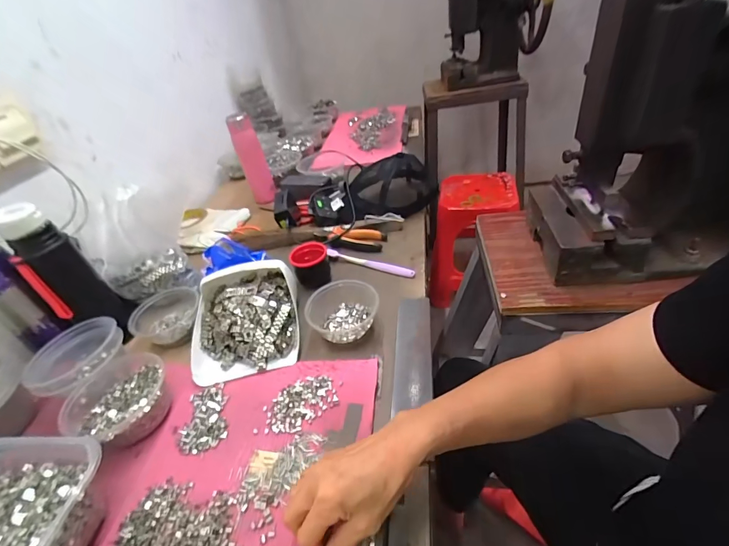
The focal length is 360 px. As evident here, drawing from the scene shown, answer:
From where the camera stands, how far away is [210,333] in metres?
0.543

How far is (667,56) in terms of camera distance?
0.415m

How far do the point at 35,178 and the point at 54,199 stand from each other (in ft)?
0.137

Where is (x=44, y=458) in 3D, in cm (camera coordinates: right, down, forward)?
(-33.3, 19.3, 38.6)

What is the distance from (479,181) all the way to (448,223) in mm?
246

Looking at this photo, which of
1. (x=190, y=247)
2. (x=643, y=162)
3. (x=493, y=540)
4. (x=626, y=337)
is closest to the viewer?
(x=626, y=337)

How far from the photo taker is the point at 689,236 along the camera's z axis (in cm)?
55.5

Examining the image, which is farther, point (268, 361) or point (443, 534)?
point (443, 534)

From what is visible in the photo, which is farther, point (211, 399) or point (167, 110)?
point (167, 110)

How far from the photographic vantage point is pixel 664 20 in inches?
15.59

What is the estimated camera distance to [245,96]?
4.042 feet

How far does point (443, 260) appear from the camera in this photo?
1.391m

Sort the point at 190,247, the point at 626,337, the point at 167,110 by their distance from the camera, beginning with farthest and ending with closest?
the point at 167,110
the point at 190,247
the point at 626,337

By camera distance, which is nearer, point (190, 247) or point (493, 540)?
point (190, 247)

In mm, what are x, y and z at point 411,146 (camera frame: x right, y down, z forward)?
(148, -400, 1124)

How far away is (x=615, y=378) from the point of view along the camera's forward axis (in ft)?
1.092

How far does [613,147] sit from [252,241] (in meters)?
0.662

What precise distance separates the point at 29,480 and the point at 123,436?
84mm

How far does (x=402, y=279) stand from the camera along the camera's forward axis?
622mm

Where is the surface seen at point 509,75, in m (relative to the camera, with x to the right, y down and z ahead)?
(0.617, -0.839, 1.492)

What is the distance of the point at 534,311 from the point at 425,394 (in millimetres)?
258

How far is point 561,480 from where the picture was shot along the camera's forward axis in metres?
0.514

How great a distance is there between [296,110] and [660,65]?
1.175 m
